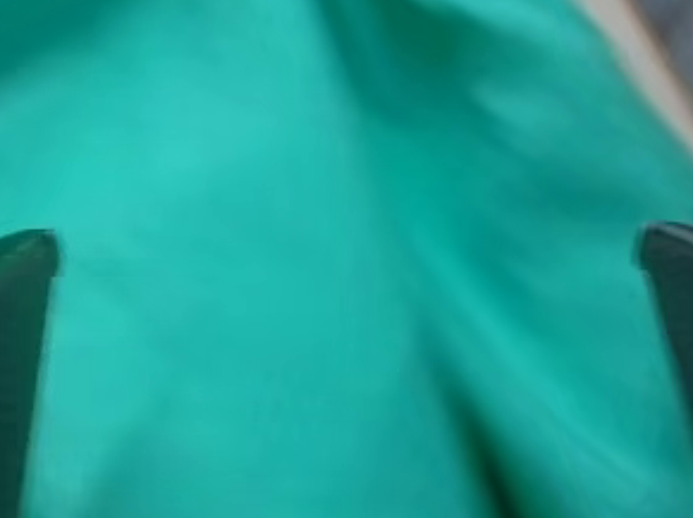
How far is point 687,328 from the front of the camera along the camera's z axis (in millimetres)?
96

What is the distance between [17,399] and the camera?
0.084 meters

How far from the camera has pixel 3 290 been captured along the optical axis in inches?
3.13

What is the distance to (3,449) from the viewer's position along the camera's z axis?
0.079 metres
